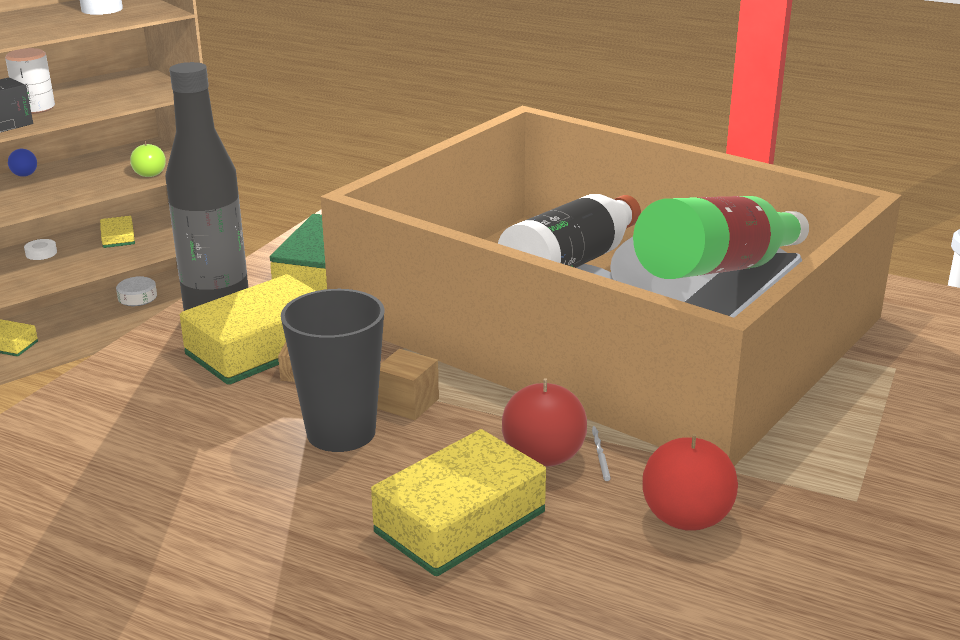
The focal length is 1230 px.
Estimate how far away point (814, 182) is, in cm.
108.4
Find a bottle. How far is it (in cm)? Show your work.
Position in the image: (575, 229)
Edges: (561, 206), (584, 263)
Size in the image = √((584 − 561)² + (263 − 206)²) = 61 px
Real size ≈ 5.2 cm
Depth = focal length × real size ÷ size in the image = 1230 × 5.2 ÷ 61 = 104.9 cm
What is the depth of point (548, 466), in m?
0.90
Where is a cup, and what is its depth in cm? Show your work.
Position in the image: (336, 364)
Edges: (332, 289), (332, 451)
Size in the image = 451 − 289 = 162 px
Real size ≈ 12.3 cm
Depth = focal length × real size ÷ size in the image = 1230 × 12.3 ÷ 162 = 93.4 cm
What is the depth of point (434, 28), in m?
4.71
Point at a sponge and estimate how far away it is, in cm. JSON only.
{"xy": [240, 329], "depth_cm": 101.3}
